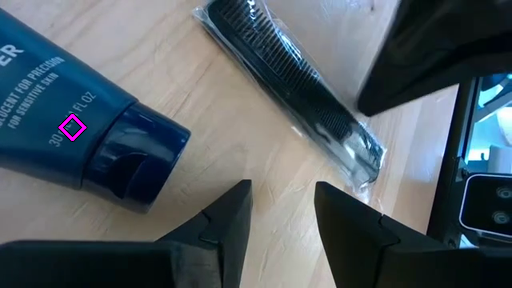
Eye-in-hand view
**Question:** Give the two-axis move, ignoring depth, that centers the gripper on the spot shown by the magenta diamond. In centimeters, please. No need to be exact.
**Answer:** 6 left, then 4 up

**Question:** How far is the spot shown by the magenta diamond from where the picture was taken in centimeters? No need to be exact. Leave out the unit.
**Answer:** 7

